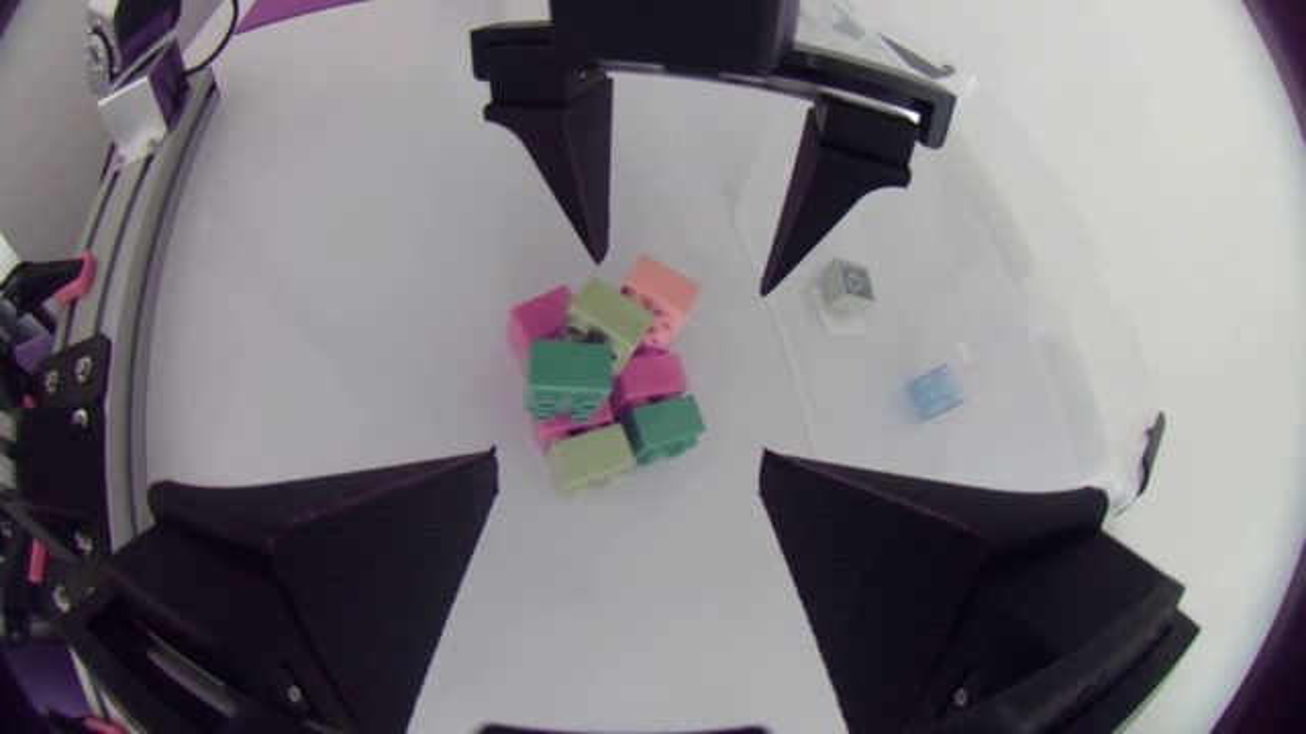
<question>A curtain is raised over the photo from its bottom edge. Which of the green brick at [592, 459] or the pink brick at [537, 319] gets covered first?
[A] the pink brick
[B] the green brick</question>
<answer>[B] the green brick</answer>
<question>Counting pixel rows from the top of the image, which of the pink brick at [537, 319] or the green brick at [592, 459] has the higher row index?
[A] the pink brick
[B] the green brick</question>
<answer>[B] the green brick</answer>
